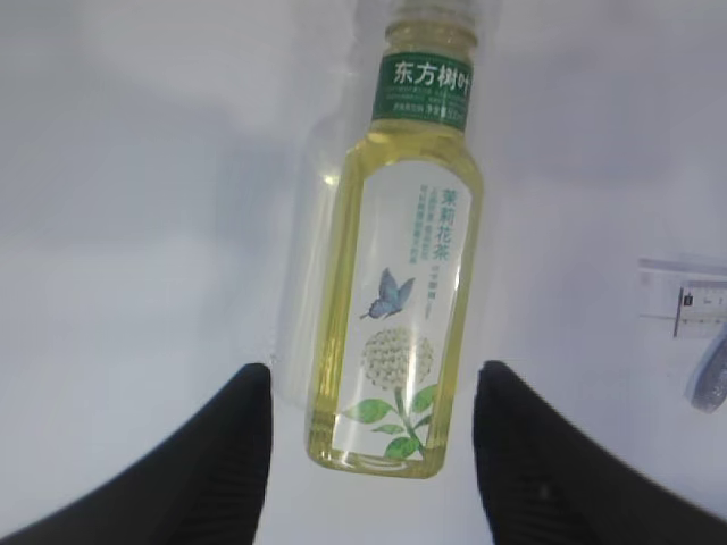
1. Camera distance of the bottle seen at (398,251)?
0.216 m.
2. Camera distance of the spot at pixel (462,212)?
0.220 m.
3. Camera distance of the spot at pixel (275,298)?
0.272 m.
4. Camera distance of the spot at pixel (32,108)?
0.255 m.
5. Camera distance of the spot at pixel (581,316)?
0.292 m.
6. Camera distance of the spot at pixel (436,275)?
0.219 m.
